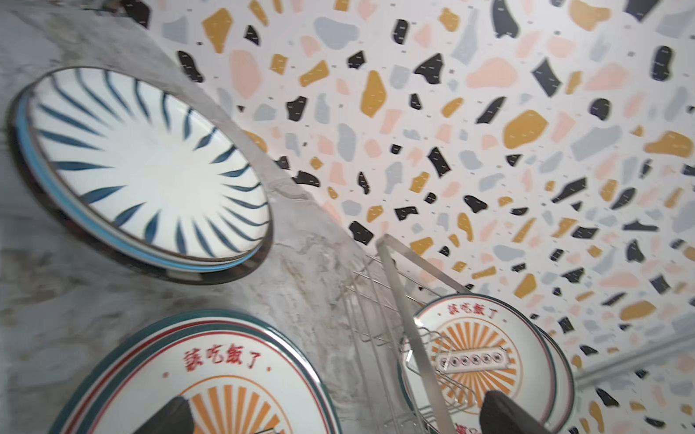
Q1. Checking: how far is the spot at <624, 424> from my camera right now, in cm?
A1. 65.7 centimeters

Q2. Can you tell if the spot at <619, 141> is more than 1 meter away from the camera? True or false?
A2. false

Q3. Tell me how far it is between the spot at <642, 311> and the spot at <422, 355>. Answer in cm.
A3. 71.8 centimeters

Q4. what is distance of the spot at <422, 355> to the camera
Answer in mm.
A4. 260 millimeters

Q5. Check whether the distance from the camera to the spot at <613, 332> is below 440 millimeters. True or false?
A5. false

